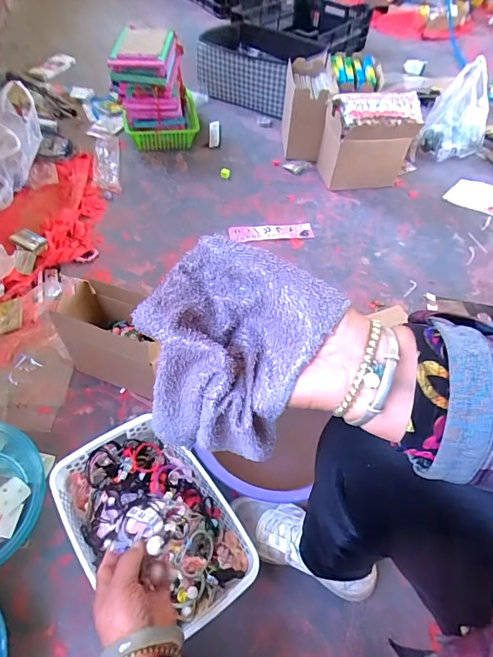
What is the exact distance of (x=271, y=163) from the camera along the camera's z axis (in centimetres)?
142.1

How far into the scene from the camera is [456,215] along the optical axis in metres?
1.27

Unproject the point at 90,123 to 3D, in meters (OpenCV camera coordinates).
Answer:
(-0.581, -0.766, 1.538)

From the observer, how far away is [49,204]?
1169 mm

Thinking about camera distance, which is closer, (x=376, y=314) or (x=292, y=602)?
(x=292, y=602)

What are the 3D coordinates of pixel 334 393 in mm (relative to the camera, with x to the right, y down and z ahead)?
(52, 38, 242)

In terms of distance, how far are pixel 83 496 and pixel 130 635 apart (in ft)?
1.05

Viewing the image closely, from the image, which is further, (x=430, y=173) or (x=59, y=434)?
(x=430, y=173)

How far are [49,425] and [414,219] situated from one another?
1112 millimetres

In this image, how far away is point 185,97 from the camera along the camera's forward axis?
1.54 m

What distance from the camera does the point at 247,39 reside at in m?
1.93

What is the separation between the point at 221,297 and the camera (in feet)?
0.90

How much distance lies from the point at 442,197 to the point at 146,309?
131.6 cm

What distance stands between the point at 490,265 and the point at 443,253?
123mm

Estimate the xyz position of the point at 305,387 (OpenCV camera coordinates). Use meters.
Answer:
(0.035, 0.035, 0.246)

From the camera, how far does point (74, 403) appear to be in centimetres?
79.2

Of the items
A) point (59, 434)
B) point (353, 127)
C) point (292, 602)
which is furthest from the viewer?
point (353, 127)

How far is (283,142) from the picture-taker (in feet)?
4.87

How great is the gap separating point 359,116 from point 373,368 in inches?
44.06

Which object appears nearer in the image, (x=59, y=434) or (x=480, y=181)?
(x=59, y=434)

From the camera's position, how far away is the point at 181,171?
1.34 m

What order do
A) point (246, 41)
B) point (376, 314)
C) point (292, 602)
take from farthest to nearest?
point (246, 41) > point (376, 314) > point (292, 602)

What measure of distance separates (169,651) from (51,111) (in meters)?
1.68
